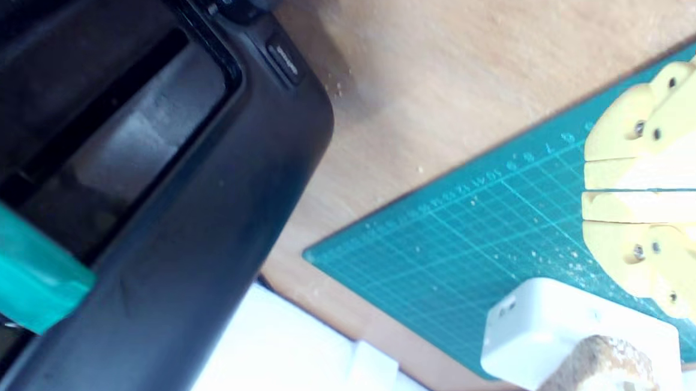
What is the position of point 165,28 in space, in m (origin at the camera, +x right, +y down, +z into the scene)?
(-0.083, -0.076, 0.201)

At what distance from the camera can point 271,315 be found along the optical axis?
2.005 feet

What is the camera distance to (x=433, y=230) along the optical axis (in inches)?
16.12

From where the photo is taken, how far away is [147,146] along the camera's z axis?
0.184 metres

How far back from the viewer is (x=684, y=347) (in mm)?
405

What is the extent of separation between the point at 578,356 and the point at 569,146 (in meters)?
0.168

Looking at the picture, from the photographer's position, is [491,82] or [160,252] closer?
[160,252]

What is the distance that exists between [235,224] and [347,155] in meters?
0.181

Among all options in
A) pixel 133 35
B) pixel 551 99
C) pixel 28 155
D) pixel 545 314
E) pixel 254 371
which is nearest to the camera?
pixel 28 155

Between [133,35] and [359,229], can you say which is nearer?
[133,35]

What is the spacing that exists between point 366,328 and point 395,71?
1.382 ft

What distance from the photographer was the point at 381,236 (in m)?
0.445

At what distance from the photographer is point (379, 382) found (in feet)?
2.129

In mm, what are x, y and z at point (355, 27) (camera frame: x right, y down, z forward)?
(5, -109, 289)

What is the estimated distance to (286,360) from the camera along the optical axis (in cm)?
59.6

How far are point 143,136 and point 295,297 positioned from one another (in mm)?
479

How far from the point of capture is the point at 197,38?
8.45 inches

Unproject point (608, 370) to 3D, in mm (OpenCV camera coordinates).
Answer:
(185, 125, 318)

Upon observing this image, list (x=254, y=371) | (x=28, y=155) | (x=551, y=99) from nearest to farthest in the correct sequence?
(x=28, y=155) < (x=551, y=99) < (x=254, y=371)

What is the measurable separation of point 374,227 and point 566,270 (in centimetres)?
17.3

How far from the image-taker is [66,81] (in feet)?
0.533

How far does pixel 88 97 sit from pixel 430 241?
322mm

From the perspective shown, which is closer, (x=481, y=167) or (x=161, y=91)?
(x=161, y=91)
